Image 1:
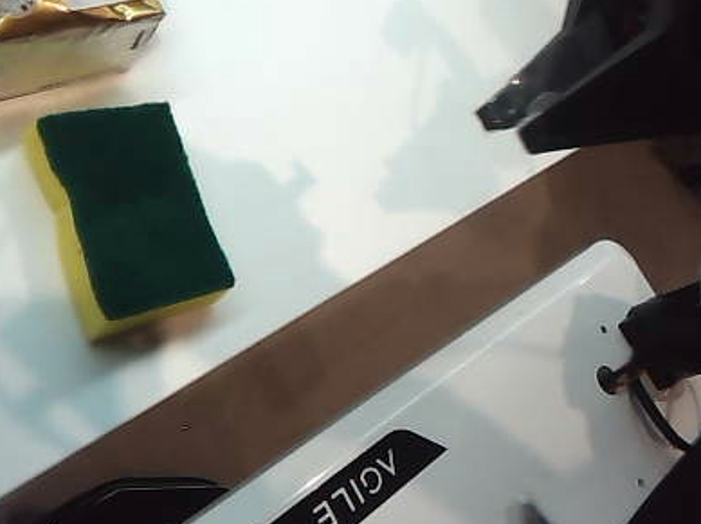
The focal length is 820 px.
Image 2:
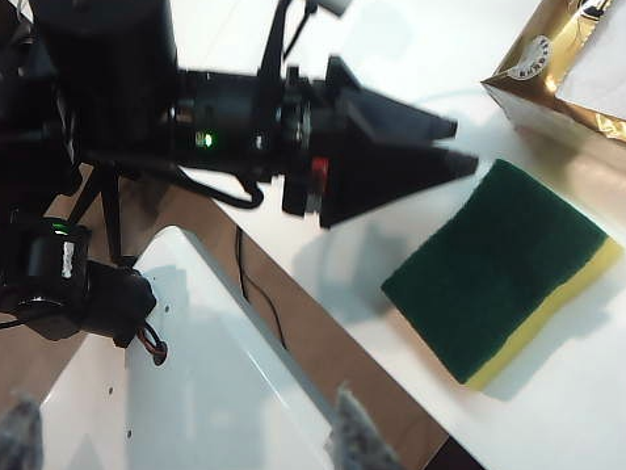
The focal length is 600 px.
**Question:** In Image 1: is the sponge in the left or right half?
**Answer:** left

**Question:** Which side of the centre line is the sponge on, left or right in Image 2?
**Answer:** right

